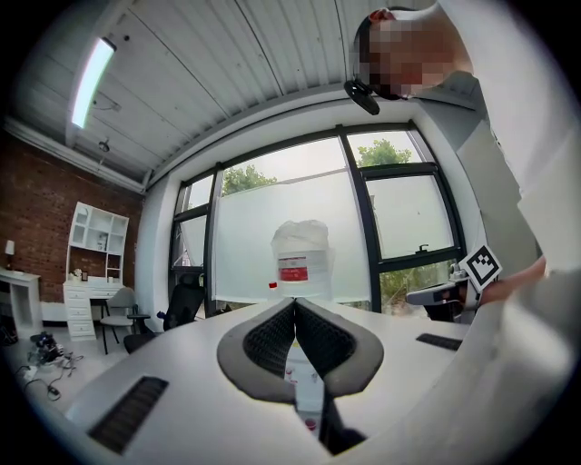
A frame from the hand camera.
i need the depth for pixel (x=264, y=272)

About 129.1 cm.

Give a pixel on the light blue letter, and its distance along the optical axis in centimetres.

Light blue letter not found.

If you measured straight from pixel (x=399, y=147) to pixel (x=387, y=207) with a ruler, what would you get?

About 78.9 cm.

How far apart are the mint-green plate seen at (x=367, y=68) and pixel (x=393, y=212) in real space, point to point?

Can't see any mint-green plate.

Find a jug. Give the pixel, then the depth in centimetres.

(x=300, y=254), 55.8 cm

